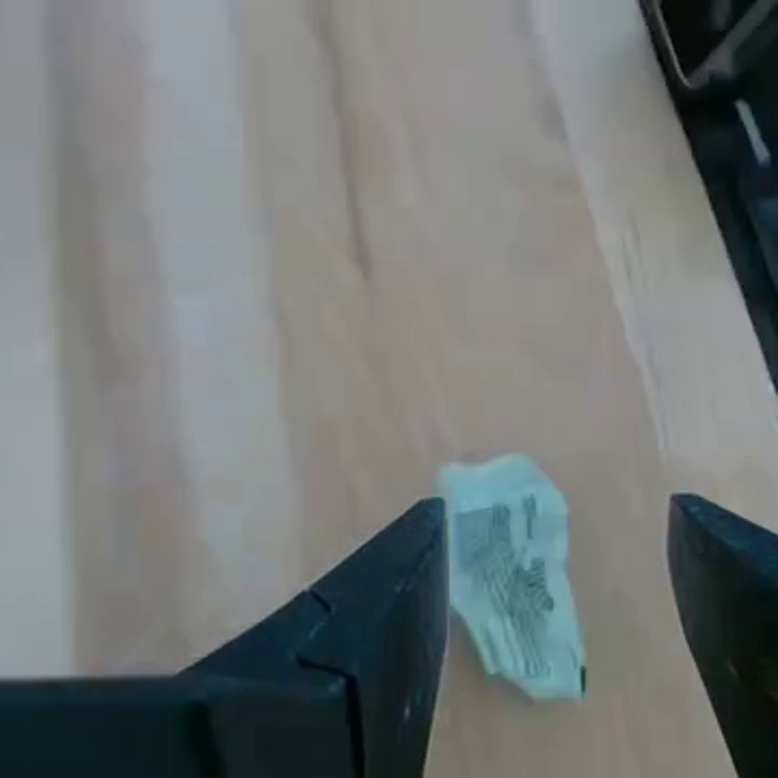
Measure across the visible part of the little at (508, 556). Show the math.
Physical size ~ 5.6 cm
Edges: (497, 457), (525, 694)
Apparent size = sqrt((525 - 497)**2 + (694 - 457)**2) = 239 px
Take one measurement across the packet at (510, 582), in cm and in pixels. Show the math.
Physical size ~ 5.6 cm
Edges: (496, 456), (524, 692)
Apparent size = sqrt((524 - 496)**2 + (692 - 456)**2) = 238 px
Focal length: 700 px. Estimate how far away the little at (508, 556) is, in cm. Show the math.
Depth = focal length * physical size / apparent size = 700 * 5.6 / 239 = 16.4 cm
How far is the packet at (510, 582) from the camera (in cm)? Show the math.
Depth = focal length * physical size / apparent size = 700 * 5.6 / 238 = 16.5 cm
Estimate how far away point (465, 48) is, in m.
0.226
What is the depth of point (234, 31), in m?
0.202
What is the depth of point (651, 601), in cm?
18.0
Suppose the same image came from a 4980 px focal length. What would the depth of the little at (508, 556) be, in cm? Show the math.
Depth = focal length * physical size / apparent size = 4980 * 5.6 / 239 = 116.7 cm
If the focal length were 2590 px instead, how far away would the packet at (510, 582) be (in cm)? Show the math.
Depth = focal length * physical size / apparent size = 2590 * 5.6 / 238 = 60.9 cm
